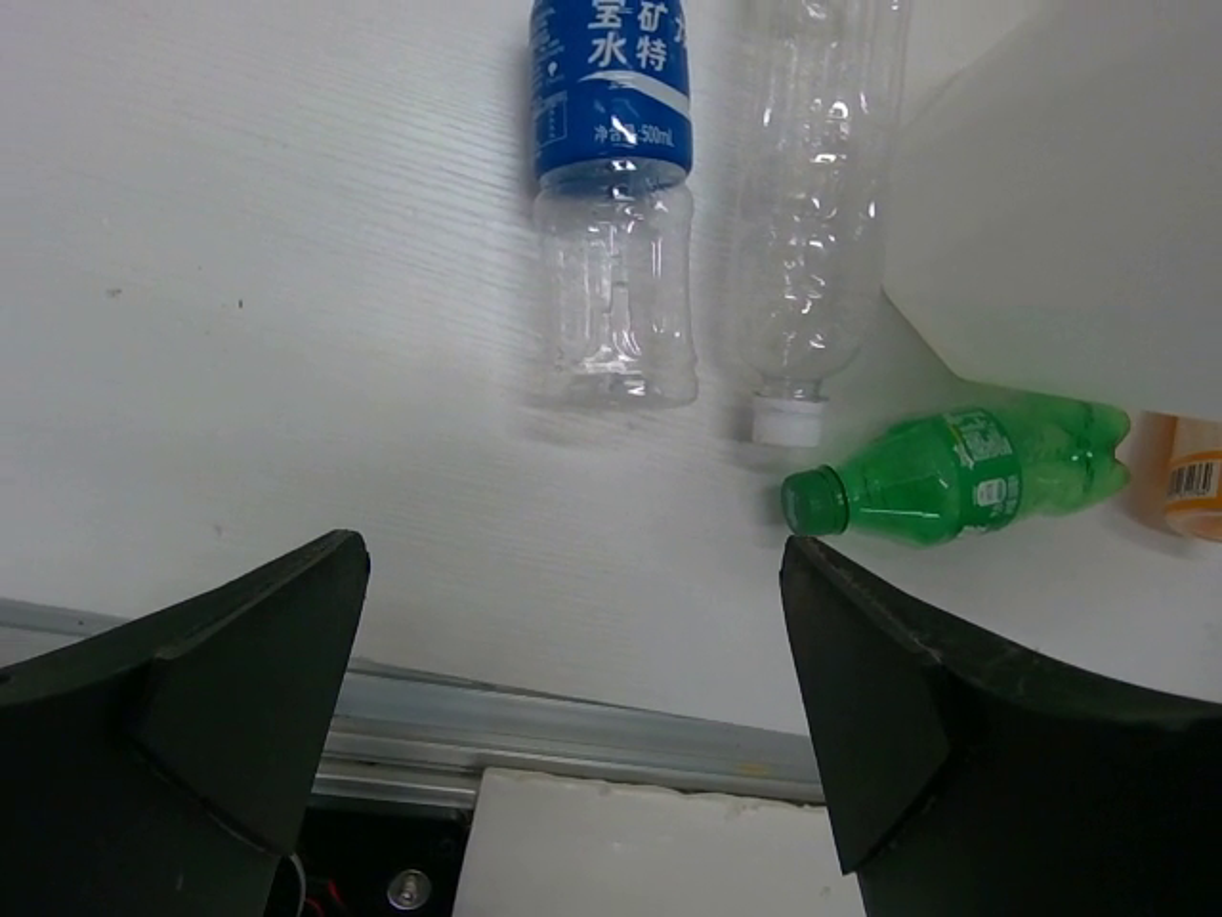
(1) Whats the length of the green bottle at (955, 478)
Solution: That's around 6.6 in.
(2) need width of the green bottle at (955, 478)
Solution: About 2.1 in across.
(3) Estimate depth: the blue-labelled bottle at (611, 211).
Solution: The camera is 12.2 in from the blue-labelled bottle at (611, 211).
